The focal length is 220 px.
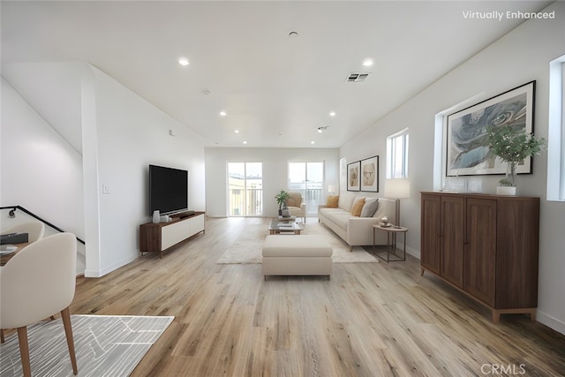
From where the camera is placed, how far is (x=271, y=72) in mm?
2832

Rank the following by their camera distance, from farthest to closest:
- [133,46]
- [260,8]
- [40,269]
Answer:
1. [133,46]
2. [260,8]
3. [40,269]

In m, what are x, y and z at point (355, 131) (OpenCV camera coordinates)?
(2.03, -1.57, 6.10)

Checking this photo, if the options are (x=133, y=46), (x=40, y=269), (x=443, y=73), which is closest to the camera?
(x=40, y=269)

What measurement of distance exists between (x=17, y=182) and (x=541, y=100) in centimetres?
632

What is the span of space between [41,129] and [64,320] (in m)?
3.43

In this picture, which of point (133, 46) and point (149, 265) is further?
point (149, 265)

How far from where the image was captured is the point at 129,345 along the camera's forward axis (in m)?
1.67

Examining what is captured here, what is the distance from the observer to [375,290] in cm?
257

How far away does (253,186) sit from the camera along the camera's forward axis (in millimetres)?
8461

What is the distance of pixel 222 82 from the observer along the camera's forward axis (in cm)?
312

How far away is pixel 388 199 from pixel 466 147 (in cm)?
170

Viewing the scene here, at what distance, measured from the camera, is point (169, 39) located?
7.27ft

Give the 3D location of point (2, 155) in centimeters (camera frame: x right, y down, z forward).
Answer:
(-394, -46, 308)

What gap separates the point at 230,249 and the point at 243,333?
8.02 feet

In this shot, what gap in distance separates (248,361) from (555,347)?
2.27 meters

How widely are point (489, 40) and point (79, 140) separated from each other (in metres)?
5.46

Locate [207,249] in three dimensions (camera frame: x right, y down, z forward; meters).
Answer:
(-1.43, 1.17, 4.21)

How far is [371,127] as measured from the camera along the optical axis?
5.48 m

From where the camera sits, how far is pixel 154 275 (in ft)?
9.84

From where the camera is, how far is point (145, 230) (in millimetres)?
3625

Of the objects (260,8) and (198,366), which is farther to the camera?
(260,8)

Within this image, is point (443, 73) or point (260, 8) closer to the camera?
point (260, 8)
